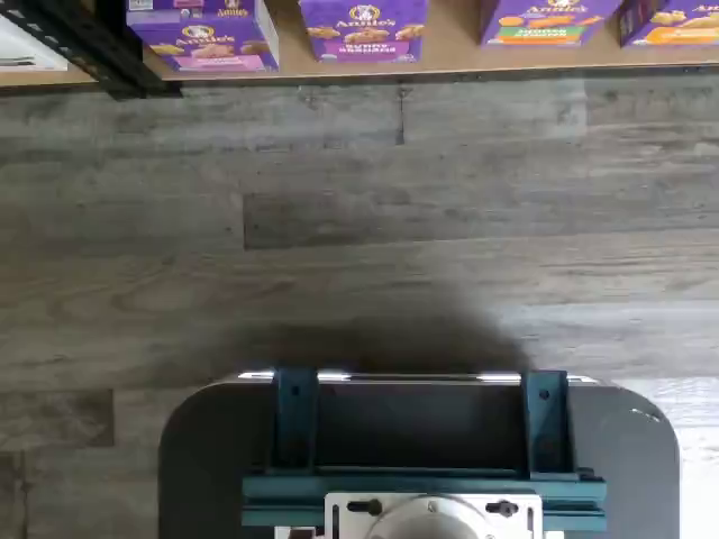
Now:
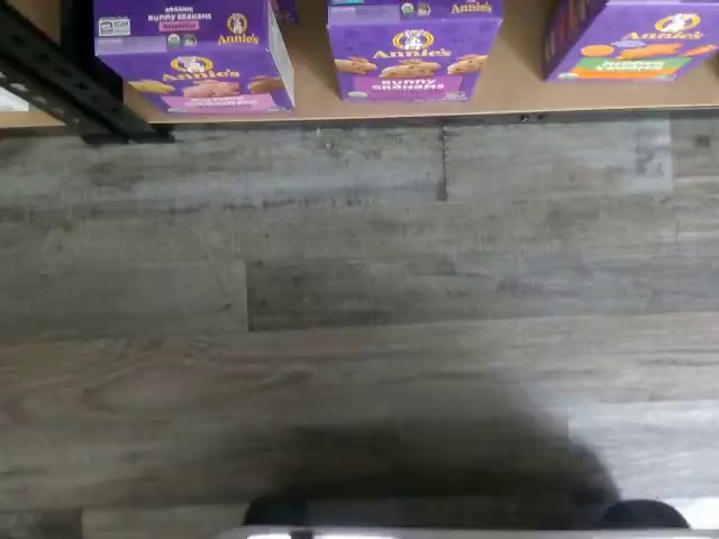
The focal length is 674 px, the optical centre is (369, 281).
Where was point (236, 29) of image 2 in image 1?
[231, 5]
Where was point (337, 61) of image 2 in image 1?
[309, 29]
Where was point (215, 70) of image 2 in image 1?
[215, 35]
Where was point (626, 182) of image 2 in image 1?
[548, 129]
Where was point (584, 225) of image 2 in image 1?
[514, 164]
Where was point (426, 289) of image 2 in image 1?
[387, 215]
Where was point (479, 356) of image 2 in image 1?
[428, 269]
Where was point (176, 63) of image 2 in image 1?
[187, 30]
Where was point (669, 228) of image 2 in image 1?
[582, 166]
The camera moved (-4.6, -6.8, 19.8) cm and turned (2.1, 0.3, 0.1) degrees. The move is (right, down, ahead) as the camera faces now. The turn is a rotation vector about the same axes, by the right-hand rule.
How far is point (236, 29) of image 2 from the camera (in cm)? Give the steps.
Match in image 1: (231, 5)
Lens distortion: small
Corrected for the turn = (231, 5) rotated by (-2.1, -0.3, -0.1) degrees = (229, 33)
Shift in x = 229 - 236 = -7 px, too small to triangulate
Depth ≈ 53.4 cm
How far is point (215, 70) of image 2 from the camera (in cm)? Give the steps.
Match in image 1: (215, 35)
Lens distortion: small
Corrected for the turn = (215, 35) rotated by (-2.1, -0.3, -0.1) degrees = (213, 63)
Shift in y = 63 - 70 = -7 px, too small to triangulate
Depth ≈ 57.9 cm
